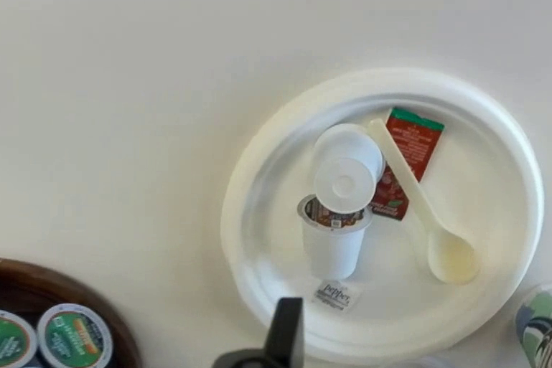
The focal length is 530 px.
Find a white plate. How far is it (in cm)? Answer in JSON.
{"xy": [415, 315], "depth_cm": 41.7}
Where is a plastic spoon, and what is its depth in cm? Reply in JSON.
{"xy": [450, 250], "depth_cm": 39.1}
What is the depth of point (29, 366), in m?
0.314
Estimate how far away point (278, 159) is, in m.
0.345
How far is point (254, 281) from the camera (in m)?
0.382
